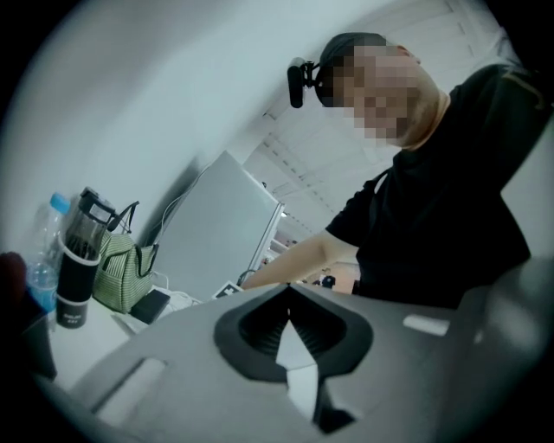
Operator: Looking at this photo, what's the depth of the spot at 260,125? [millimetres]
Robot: 1364 mm
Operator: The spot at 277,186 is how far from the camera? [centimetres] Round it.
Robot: 280 cm
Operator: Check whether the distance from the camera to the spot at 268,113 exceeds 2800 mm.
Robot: no
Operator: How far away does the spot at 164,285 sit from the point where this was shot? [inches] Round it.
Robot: 17 in
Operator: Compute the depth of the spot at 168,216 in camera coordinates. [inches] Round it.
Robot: 21 in
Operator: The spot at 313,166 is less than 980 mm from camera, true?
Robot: no
